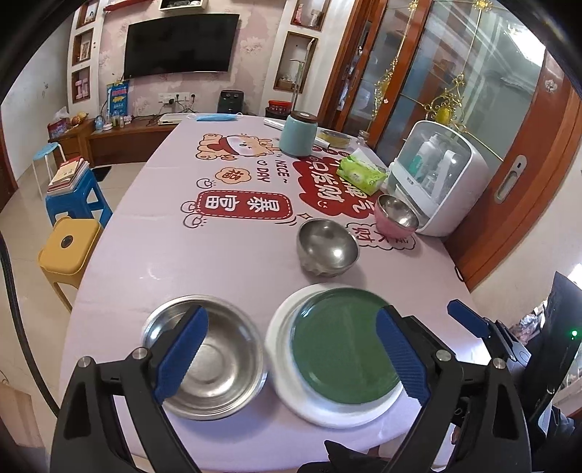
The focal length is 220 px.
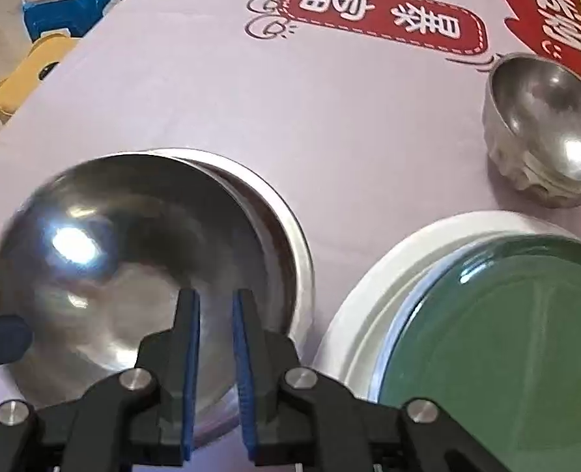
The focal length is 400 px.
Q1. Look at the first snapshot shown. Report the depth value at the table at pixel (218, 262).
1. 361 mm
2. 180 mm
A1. 1.

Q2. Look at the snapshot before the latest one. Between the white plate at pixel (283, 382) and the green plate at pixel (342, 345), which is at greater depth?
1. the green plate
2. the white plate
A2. 1.

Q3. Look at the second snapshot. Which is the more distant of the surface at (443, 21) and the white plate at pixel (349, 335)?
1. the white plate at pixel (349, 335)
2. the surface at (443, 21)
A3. 2.

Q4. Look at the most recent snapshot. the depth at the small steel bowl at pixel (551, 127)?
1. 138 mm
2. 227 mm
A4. 2.

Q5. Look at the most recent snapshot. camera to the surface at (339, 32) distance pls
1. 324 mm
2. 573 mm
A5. 1.

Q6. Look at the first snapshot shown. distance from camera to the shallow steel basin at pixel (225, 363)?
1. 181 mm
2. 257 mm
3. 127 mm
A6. 2.

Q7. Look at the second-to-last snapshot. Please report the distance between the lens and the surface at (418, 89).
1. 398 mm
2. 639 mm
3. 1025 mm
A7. 2.

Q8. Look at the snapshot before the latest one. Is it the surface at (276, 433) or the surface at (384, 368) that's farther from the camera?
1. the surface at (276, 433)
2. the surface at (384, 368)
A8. 2.

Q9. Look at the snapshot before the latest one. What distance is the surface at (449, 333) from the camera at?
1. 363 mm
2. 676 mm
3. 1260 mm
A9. 1.

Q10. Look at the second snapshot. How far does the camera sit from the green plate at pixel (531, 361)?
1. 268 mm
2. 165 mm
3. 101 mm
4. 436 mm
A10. 2.

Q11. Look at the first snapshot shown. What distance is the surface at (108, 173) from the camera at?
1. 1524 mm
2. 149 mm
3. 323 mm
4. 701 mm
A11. 1.

